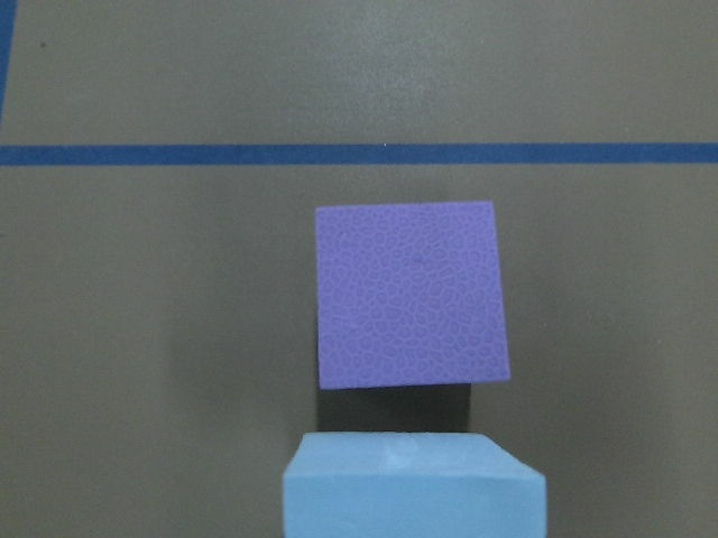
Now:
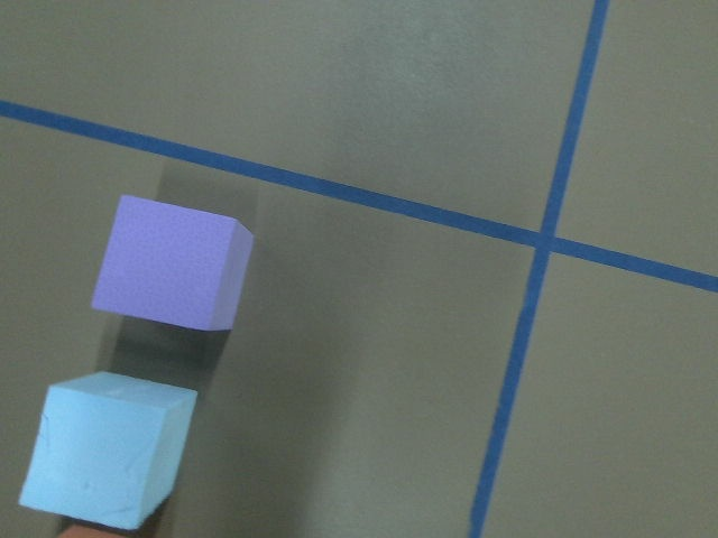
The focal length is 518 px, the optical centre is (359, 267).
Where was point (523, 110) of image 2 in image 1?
out of view
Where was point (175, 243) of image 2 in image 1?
[419, 258]
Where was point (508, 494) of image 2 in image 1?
out of view
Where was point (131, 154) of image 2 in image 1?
[264, 173]
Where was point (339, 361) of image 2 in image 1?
[628, 382]
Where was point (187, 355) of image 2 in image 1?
[418, 430]
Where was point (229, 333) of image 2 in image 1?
[466, 382]
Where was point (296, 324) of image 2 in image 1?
[554, 346]
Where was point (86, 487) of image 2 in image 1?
out of view
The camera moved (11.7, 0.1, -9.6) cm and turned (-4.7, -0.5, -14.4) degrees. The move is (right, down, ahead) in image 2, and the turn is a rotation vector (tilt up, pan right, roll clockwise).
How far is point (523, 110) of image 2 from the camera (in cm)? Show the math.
Match in image 1: out of view, so can't triangulate
Depth ≈ 34.2 cm
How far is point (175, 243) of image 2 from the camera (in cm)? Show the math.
Match in image 1: (419, 258)
Lens distortion: small
Corrected for the turn = (419, 258) rotated by (4.7, 0.5, 14.4) degrees = (429, 232)
Disparity in x = 429 - 175 = 254 px
Pixels from centre = 429 - 359 = 70 px
Depth = (focal length · move right - pixels from centre · move ahead) / disparity = (518 · 11.7 - 70 · (-9.6)) / 254 = (6060.6 - (-672)) / 254 = 6732.6 / 254 = 26.5 cm
